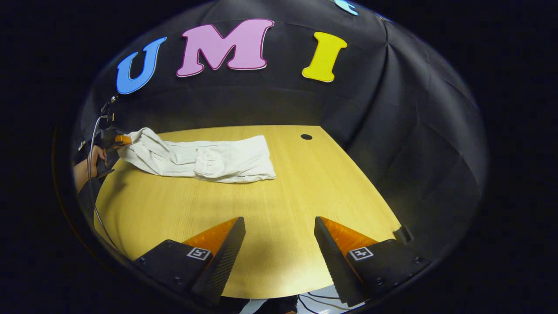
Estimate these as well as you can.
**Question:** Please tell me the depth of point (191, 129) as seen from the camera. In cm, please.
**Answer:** About 59.7 cm.

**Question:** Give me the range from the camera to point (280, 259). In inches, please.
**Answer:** About 8.7 in.

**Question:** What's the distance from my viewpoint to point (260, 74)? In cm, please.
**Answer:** About 45.6 cm.

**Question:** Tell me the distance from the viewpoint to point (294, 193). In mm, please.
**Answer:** About 376 mm.

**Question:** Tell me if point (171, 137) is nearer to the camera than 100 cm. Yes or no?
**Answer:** Yes.

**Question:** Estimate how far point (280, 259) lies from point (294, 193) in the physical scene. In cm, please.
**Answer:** About 20.6 cm.

